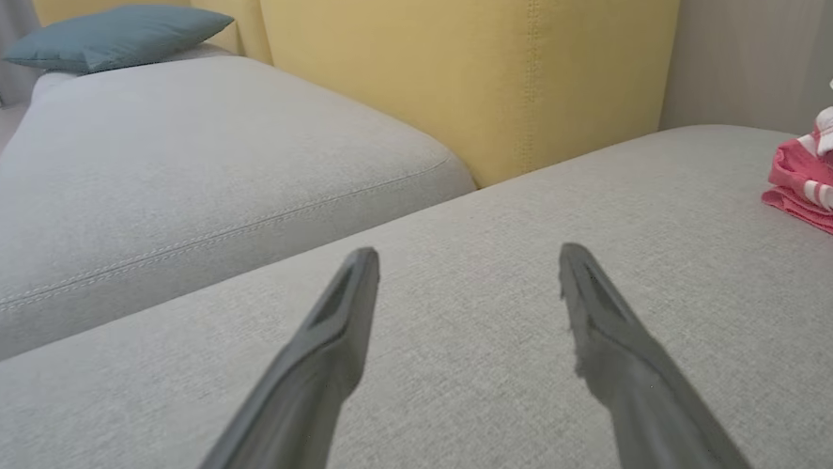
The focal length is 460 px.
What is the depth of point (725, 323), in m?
0.226
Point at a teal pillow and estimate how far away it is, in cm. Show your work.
Location: (126, 37)
Edge pixels: (3, 56), (232, 18)
Size in the image = √((232 - 3)² + (56 - 18)²) = 232 px
Real size ≈ 66.5 cm
Depth = focal length × real size / size in the image = 460 × 66.5 / 232 = 131.9 cm
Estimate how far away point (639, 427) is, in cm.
6.8
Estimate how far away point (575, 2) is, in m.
0.518
